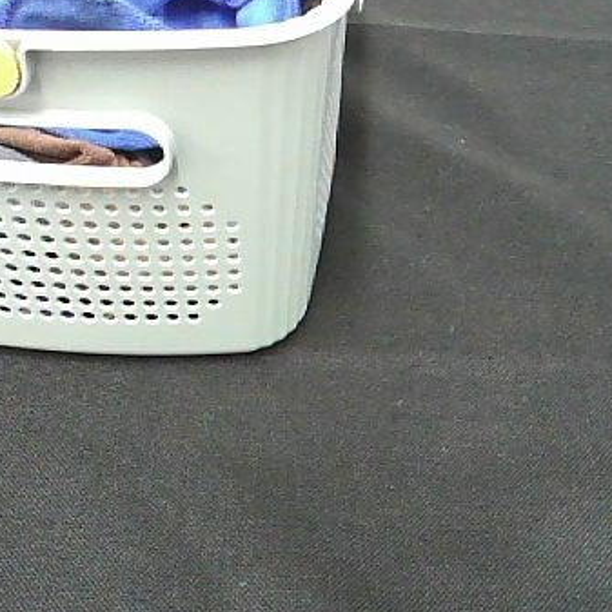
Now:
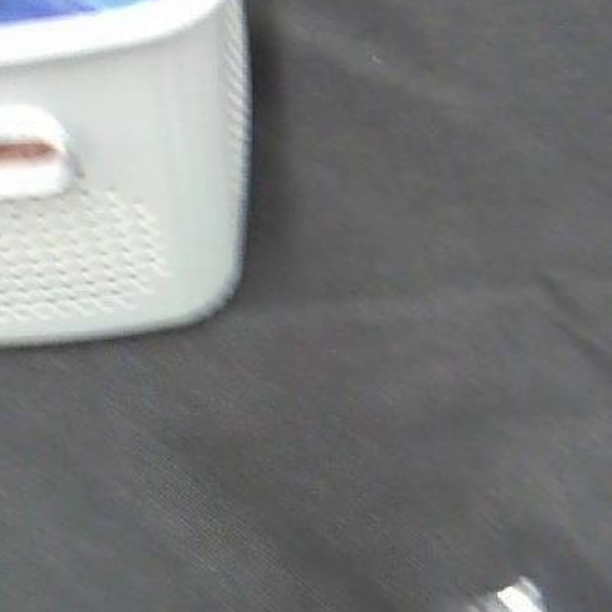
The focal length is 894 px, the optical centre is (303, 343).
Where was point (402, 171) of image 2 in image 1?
[478, 241]
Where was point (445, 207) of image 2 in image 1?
[519, 278]
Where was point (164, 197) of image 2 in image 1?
[251, 209]
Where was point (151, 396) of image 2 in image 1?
[207, 418]
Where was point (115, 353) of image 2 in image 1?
[176, 373]
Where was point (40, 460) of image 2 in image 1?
[89, 465]
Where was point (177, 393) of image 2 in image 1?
[232, 418]
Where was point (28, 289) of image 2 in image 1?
[104, 293]
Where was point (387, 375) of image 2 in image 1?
[446, 426]
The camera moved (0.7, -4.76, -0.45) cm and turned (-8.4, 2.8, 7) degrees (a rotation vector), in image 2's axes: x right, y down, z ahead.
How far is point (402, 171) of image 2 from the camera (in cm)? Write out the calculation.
Same point in image 1: (478, 241)
Lens distortion: small
Without the rotation = (478, 241) rotated by (8.4, -2.8, -7) degrees = (415, 88)
Parallax in y = 88 - 171 = -83 px
Pixels from centre = 88 - 343 = -255 px
Depth = (focal length * move down - pixels from centre * move ahead) / parallax = (894 * (-4.76) - (-255) * (-0.45)) / (-83) = (-4255.44 - 114.75) / (-83) = -4370.19 / (-83) = 52.7 cm
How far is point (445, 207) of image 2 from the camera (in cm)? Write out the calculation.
Same point in image 1: (519, 278)
Lens distortion: small
Without the rotation = (519, 278) rotated by (8.4, -2.8, -7) degrees = (460, 122)
Parallax in y = 122 - 207 = -85 px
Pixels from centre = 122 - 343 = -221 px
Depth = (focal length * move down - pixels from centre * move ahead) / parallax = (894 * (-4.76) - (-221) * (-0.45)) / (-85) = (-4255.44 - 99.45) / (-85) = -4354.89 / (-85) = 51.2 cm
